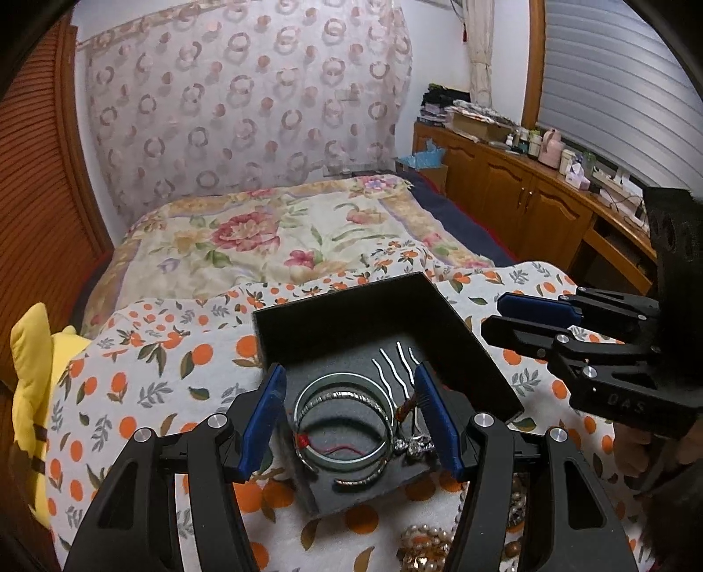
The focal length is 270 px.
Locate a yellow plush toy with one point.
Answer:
[31,374]

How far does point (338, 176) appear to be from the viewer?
193.9 centimetres

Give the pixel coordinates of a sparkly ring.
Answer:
(415, 445)

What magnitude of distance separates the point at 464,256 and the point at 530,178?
0.81 meters

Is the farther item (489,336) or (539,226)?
(539,226)

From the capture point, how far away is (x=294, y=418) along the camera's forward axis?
0.546 feet

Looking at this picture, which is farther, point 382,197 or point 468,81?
point 468,81

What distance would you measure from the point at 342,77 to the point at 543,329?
200.6 centimetres

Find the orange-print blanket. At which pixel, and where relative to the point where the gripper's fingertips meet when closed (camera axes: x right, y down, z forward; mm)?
[154,387], offset (-169, 41, 47)

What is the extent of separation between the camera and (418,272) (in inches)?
7.92

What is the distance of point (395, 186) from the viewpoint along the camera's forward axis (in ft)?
3.95

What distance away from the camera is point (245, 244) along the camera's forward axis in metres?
0.85

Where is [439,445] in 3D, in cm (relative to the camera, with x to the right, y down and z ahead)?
(3.0, 4.9, 7.9)

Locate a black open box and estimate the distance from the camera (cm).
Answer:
(352, 317), 20.2 cm

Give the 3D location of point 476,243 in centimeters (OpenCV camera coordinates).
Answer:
(44.7, -19.9, 87.8)

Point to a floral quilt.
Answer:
[273,233]

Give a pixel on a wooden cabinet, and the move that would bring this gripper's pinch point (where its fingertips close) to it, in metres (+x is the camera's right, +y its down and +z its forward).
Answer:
(505,176), offset (0.868, -0.724, 1.096)

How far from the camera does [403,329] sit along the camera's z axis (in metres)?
0.23

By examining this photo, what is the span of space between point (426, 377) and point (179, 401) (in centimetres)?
18.8

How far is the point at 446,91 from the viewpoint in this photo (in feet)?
4.76

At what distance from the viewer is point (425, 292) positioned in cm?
19.9

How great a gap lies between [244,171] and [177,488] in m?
1.95

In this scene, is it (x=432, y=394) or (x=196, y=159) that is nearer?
(x=432, y=394)
